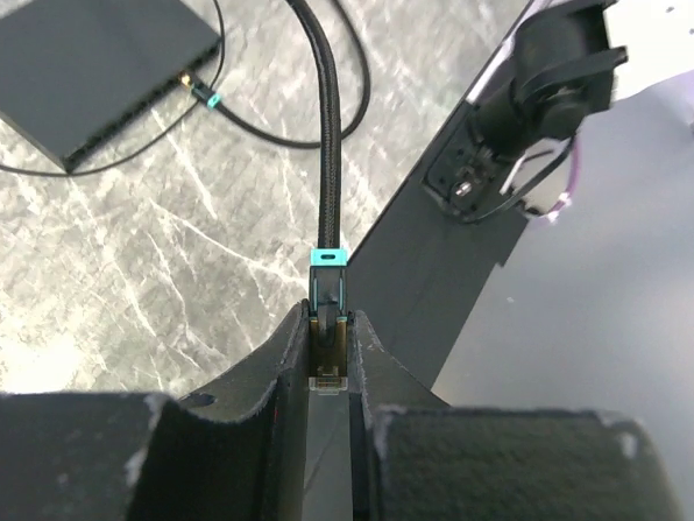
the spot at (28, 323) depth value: 29.5 cm
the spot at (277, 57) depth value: 40.6 cm
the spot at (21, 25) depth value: 31.4 cm
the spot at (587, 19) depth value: 32.7 cm
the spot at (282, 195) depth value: 37.6 cm
